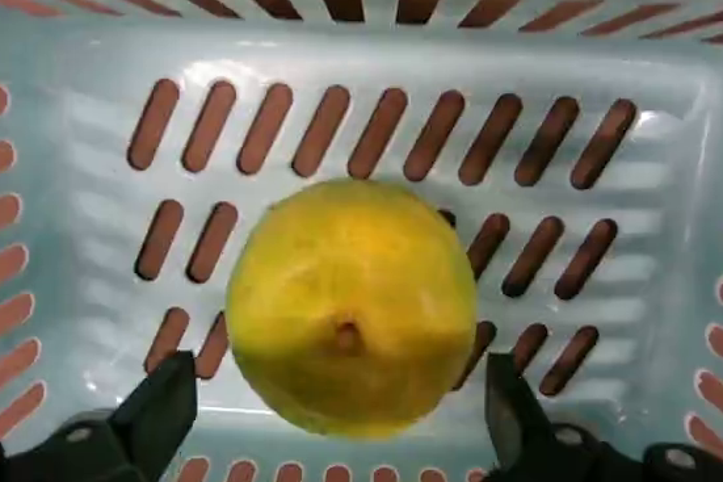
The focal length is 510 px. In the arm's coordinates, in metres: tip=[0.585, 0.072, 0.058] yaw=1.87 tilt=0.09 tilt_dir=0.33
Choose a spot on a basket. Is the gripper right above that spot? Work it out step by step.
Basket: at (545, 51)
Going straight down, the gripper lands at: (344, 361)
Gap right in the picture ≈ 0.073 m
Gap up in the picture ≈ 0.095 m
Picture right, in the arm's axes = (cos(yaw), sin(yaw)) = (cos(1.87), sin(1.87)) = (-0.295, 0.956)
Picture up, in the arm's axes = (-sin(yaw), cos(yaw)) = (-0.956, -0.295)
Move = gap right × picture right + gap up × picture up = 0.073 × (-0.295, 0.956) + 0.095 × (-0.956, -0.295) = (-0.112, 0.042) m
Target = tip + move = (0.585, 0.072) + (-0.112, 0.042) = (0.473, 0.114) m
Length of the move = √((-0.112)² + 0.042²) = 0.120 m
Lined up (within 0.02 m)? 0.120 ≥ 0.02, so no
